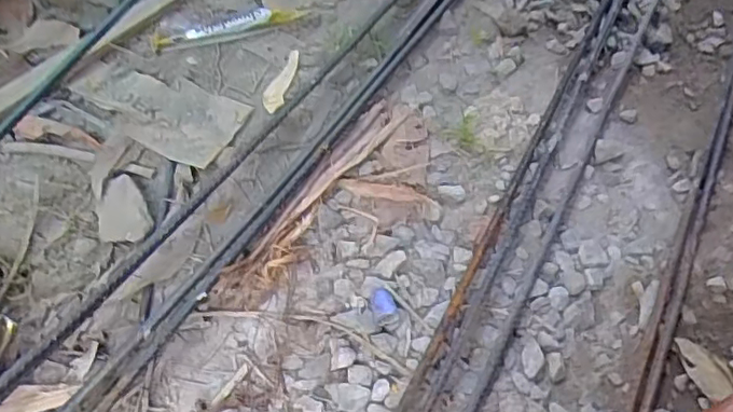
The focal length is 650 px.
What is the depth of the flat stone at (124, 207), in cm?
59.0
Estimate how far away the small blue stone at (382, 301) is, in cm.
55.7
